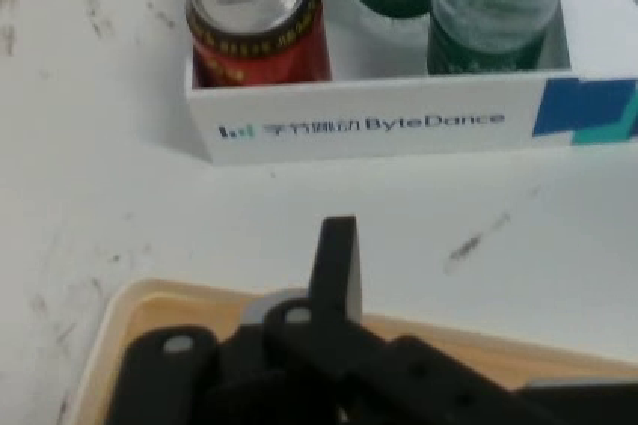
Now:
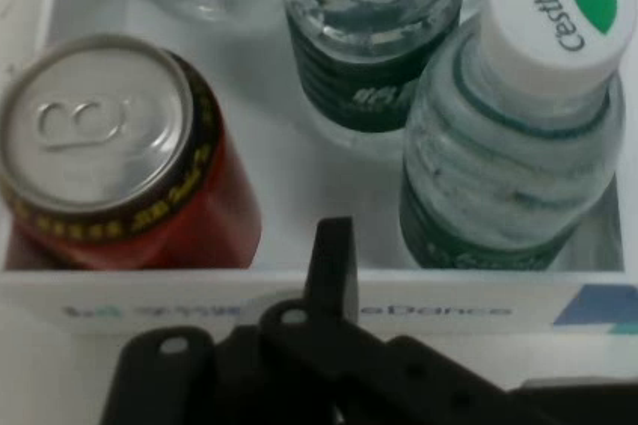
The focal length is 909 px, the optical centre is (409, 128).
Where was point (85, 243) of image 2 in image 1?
[248, 58]
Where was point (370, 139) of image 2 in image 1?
[402, 26]
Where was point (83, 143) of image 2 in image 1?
out of view
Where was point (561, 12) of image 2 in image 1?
out of view
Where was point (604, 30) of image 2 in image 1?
out of view
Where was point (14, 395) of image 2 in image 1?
[179, 205]
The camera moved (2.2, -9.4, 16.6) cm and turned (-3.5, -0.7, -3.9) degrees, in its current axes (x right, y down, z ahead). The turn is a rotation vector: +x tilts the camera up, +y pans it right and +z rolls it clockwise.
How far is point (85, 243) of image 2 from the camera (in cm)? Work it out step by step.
Match in image 1: (248, 58)
Lens distortion: small
Corrected for the turn = (248, 58) rotated by (3.5, 0.7, 3.9) degrees = (265, -8)
Shift in y = -8 - 243 = -251 px
Pixels from centre = -8 - 128 = -136 px
Depth = (focal length * move down - pixels from centre * move ahead) / shift = (909 * (-9.4) - (-136) * 16.6) / (-251) = (-8544.6 - (-2257.6)) / (-251) = -6287 / (-251) = 25.0 cm
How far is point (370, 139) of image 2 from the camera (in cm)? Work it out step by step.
Match in image 1: (402, 26)
Lens distortion: small
Corrected for the turn = (402, 26) rotated by (3.5, 0.7, 3.9) degrees = (422, -31)
Shift in y = -31 - 139 = -170 px
Pixels from centre = -31 - 128 = -159 px
Depth = (focal length * move down - pixels from centre * move ahead) / shift = (909 * (-9.4) - (-159) * 16.6) / (-170) = (-8544.6 - (-2639.4)) / (-170) = -5905.2 / (-170) = 34.7 cm
